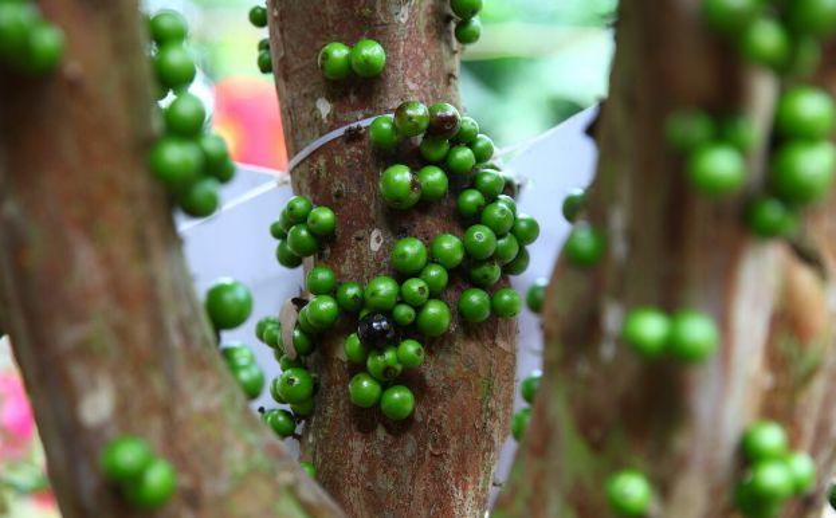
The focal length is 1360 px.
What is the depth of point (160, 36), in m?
0.490
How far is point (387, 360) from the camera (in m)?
0.634
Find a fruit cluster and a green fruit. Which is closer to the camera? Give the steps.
Fruit cluster: at (184, 124), depth ≈ 44.9 cm
Green fruit: at (717, 169), depth ≈ 38.2 cm
Depths: 38.2 < 44.9
Closer: green fruit
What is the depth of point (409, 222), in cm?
66.4
